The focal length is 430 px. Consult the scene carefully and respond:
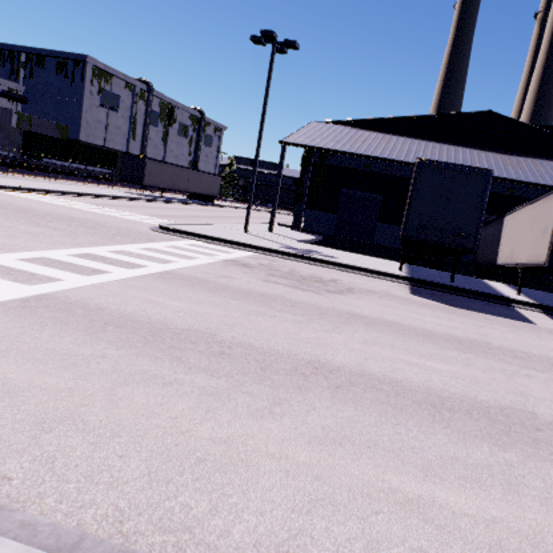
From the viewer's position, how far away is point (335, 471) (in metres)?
3.93

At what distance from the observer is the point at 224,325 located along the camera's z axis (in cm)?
774

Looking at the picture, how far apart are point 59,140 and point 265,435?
52021 millimetres

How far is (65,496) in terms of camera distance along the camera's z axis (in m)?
3.32

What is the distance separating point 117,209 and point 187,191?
2482cm

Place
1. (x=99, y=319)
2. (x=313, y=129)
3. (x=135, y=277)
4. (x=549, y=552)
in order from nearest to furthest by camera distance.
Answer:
(x=549, y=552) → (x=99, y=319) → (x=135, y=277) → (x=313, y=129)

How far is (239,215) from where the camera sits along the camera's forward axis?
4450cm

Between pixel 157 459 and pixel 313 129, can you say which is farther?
pixel 313 129

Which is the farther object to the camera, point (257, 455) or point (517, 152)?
point (517, 152)

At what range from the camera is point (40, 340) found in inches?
238

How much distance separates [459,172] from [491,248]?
446 inches

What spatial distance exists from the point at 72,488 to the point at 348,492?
2.14m

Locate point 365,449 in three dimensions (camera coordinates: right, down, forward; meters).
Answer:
(0.94, 1.78, 4.33)

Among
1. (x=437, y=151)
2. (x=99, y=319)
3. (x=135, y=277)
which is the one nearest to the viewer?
(x=99, y=319)

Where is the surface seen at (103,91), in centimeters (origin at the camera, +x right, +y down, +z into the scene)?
(-2380, -2617, 6372)

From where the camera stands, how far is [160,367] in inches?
224

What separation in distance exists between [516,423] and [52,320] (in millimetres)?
6756

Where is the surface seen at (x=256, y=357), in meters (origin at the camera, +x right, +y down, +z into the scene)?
(-0.25, 1.20, 6.44)

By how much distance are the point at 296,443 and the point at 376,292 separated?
964 cm

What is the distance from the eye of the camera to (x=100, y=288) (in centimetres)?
896

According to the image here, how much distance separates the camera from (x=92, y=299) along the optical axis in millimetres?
8178

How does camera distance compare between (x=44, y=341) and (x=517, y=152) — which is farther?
(x=517, y=152)

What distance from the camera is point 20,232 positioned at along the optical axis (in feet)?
45.1
